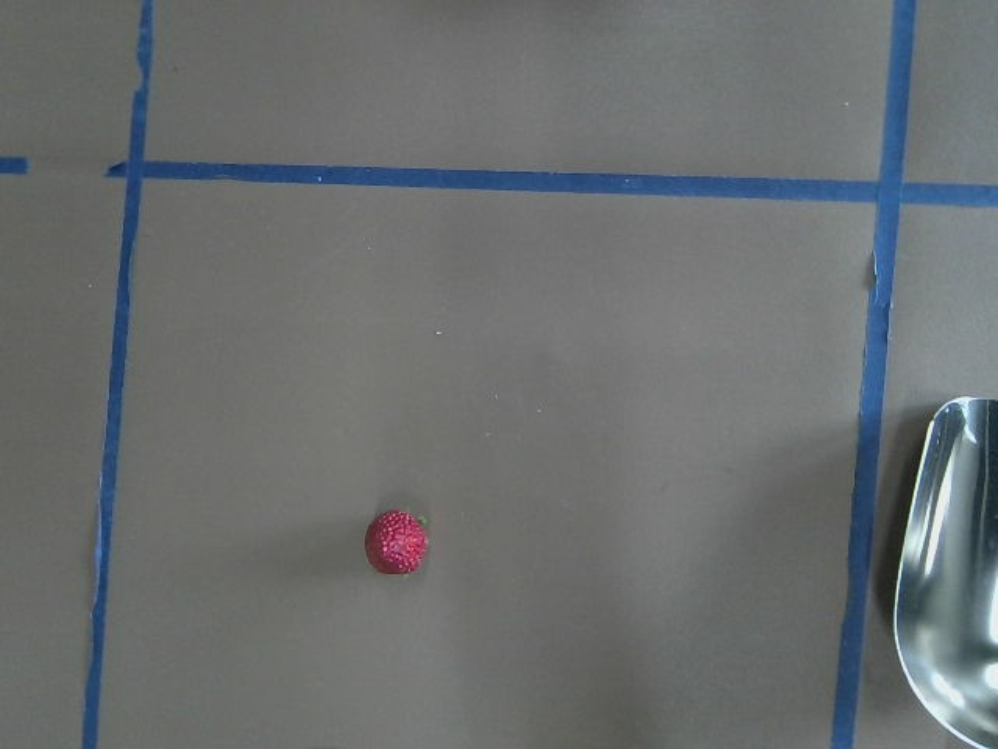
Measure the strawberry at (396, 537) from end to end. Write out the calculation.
True size: about 3.1 cm
Opposite edges: (396, 511), (396, 573)
Size in pixels = 573 - 511 = 62 px
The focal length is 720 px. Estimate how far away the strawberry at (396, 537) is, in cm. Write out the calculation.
Depth = focal length * true size / size in pixels = 720 * 3.1 / 62 = 36.0 cm
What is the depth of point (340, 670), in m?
0.39
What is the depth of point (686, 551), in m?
0.35
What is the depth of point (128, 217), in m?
0.41
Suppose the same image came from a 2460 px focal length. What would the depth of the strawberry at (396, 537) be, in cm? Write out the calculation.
Depth = focal length * true size / size in pixels = 2460 * 3.1 / 62 = 123.0 cm
